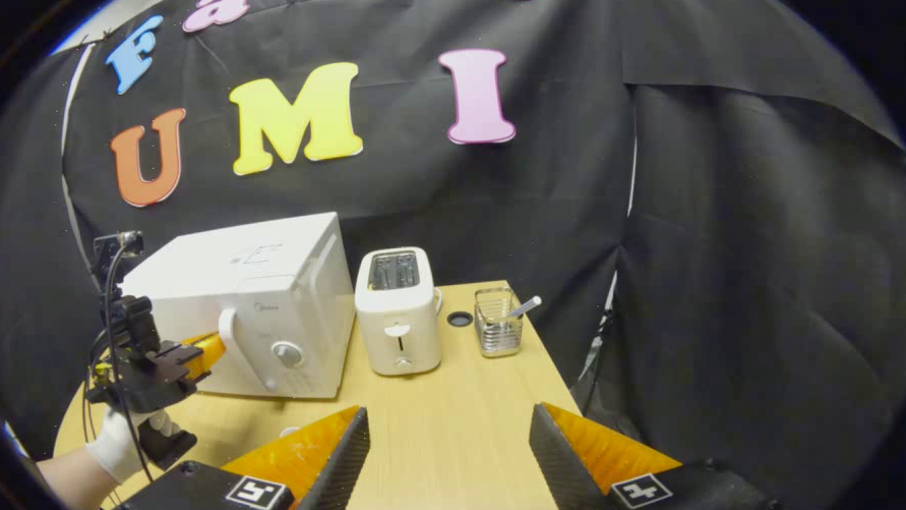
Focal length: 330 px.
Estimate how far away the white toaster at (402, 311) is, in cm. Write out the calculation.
Physical size ≈ 12.7 cm
Endpoints: (356, 311), (439, 311)
Size in pixels = 439 - 356 = 83 px
Distance = focal length · physical size / size in pixels = 330 · 12.7 / 83 = 50.5 cm
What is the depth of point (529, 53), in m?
0.59
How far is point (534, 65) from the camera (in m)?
0.61
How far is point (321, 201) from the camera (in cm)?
77.7
